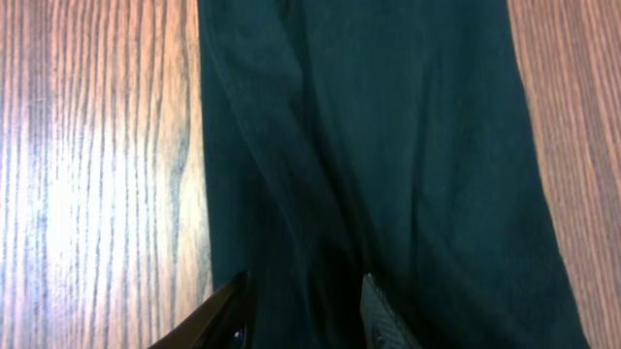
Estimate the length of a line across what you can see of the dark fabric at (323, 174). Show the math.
Physical size ≈ 16.9 cm
Opposite edges: (207, 174), (538, 174)
Apparent size = 538 − 207 = 331 px
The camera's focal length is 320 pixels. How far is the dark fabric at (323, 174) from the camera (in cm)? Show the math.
Depth = focal length × physical size / apparent size = 320 × 16.9 / 331 = 16.3 cm
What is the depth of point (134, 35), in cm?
15.9
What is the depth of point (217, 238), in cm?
15.0
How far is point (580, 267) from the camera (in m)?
0.159
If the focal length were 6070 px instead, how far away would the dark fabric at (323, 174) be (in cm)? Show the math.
Depth = focal length × physical size / apparent size = 6070 × 16.9 / 331 = 309.9 cm
